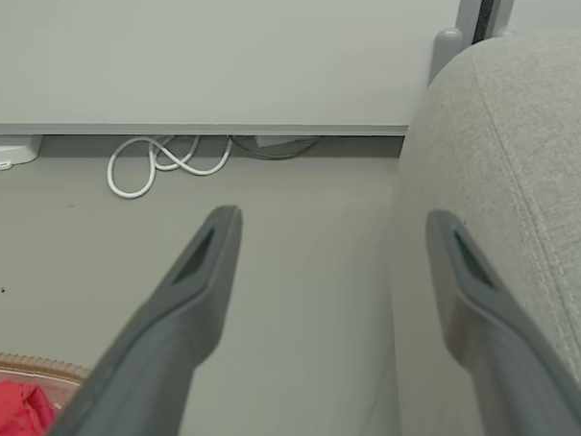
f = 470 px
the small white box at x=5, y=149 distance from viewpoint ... 808 mm
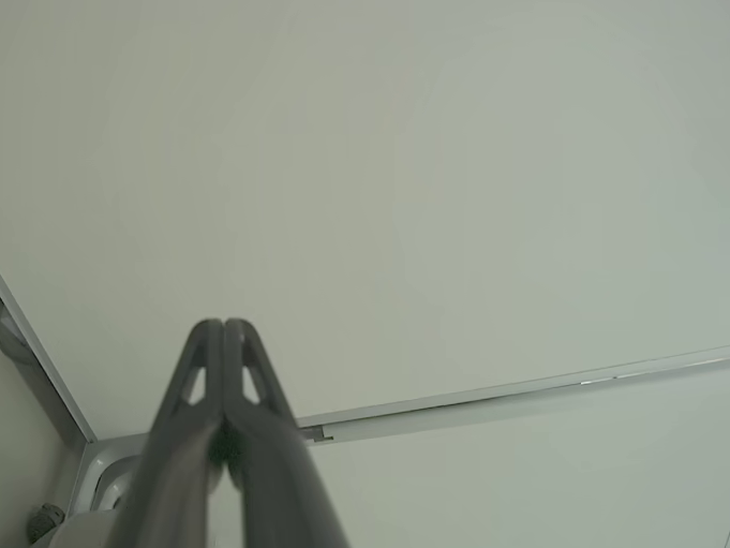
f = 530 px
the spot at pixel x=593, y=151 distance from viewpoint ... 749 mm
